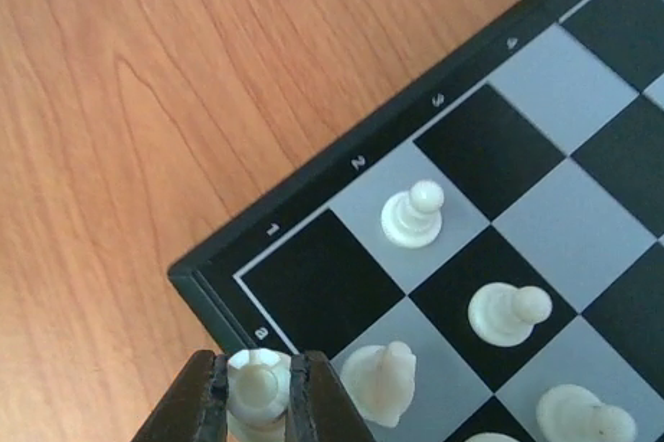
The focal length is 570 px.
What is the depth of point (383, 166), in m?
0.160
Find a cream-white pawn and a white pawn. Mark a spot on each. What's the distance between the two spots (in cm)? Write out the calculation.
Cream-white pawn: at (376, 375), depth ≈ 13.0 cm
White pawn: at (578, 424), depth ≈ 12.9 cm
Gap in the image plane ≈ 4.8 cm
Depth gap = 13.0 − 12.9 = 0.1 cm
Distance = √(gap in the image plane² + depth gap²) = √(4.8² + 0.1²) = 4.8 cm
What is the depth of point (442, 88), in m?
0.168
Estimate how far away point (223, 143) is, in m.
0.181
